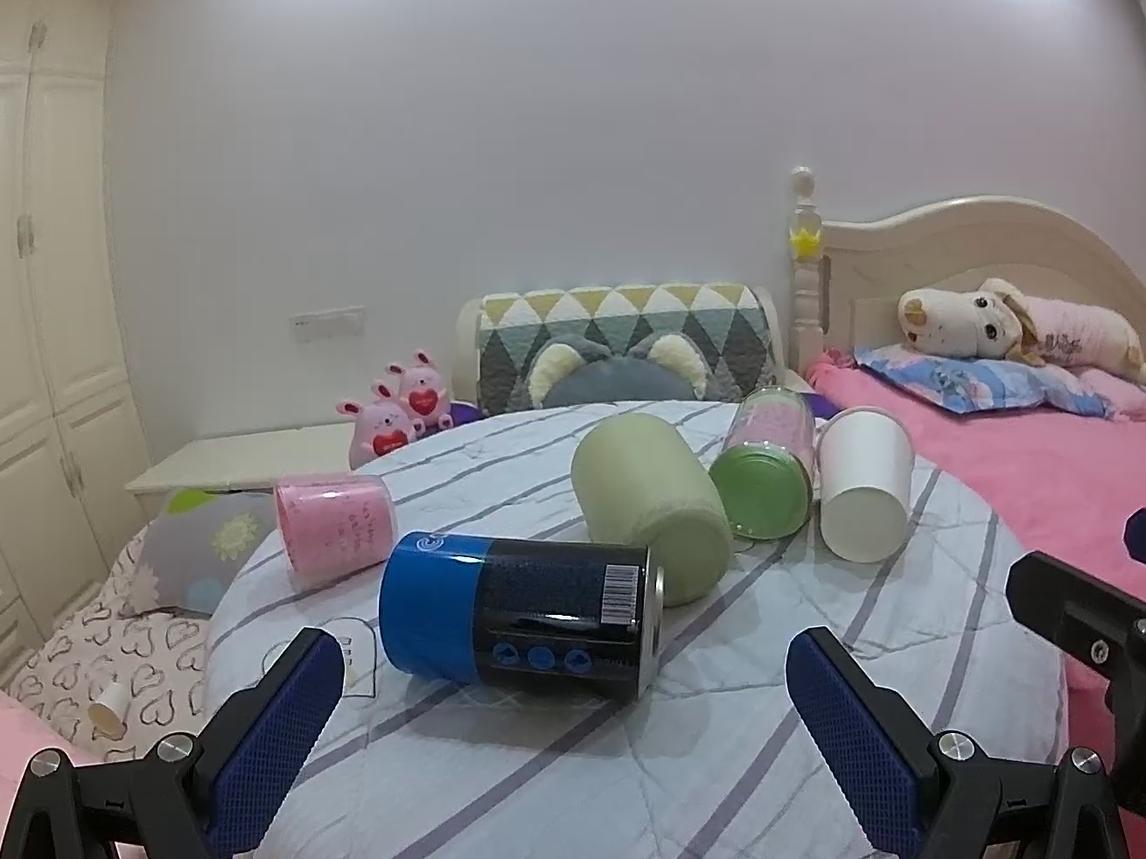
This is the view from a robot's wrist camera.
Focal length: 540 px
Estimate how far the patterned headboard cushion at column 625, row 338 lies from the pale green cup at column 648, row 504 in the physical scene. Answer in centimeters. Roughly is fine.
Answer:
92 cm
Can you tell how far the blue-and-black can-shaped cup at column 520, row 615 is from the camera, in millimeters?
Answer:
194 mm
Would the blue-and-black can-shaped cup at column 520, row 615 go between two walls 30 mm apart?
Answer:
no
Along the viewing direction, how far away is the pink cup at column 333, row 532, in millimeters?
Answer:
285 mm
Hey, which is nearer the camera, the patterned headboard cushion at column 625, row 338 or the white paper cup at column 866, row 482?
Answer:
the white paper cup
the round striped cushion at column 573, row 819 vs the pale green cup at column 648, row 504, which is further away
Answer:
the pale green cup
